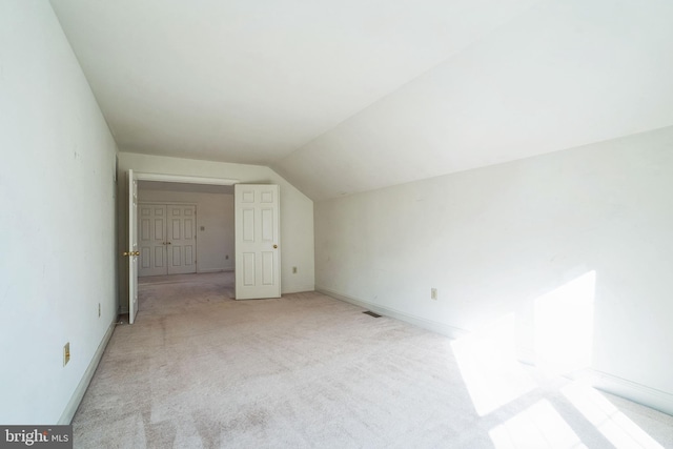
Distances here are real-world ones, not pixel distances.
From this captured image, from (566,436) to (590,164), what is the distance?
1829 millimetres

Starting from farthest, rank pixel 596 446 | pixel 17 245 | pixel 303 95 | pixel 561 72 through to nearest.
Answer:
1. pixel 303 95
2. pixel 561 72
3. pixel 596 446
4. pixel 17 245

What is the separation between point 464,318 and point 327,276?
9.68 ft

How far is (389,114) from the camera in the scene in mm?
3109

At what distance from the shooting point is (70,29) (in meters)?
1.96

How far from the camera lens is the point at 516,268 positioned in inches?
110

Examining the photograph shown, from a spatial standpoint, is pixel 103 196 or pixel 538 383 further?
pixel 103 196

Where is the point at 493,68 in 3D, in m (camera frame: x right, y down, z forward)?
(1.10, -1.09, 2.18)

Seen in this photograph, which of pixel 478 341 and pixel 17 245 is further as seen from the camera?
pixel 478 341

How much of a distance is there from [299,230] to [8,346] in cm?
503

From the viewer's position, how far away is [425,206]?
3.75 m

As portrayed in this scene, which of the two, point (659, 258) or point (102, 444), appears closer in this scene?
point (102, 444)

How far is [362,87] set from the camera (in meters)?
2.76

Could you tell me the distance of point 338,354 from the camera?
2.93m

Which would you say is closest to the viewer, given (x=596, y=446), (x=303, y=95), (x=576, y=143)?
(x=596, y=446)

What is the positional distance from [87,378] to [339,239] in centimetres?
377

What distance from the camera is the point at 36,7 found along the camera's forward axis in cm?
154

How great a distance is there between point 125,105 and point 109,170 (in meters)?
1.09

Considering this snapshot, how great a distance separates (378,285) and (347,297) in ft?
2.76

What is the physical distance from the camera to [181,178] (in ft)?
17.3

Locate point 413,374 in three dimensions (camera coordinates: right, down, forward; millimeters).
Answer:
(616, 1199, 2494)

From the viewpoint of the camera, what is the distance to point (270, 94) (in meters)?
2.88

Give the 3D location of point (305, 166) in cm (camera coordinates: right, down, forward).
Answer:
(-51, -95, 512)
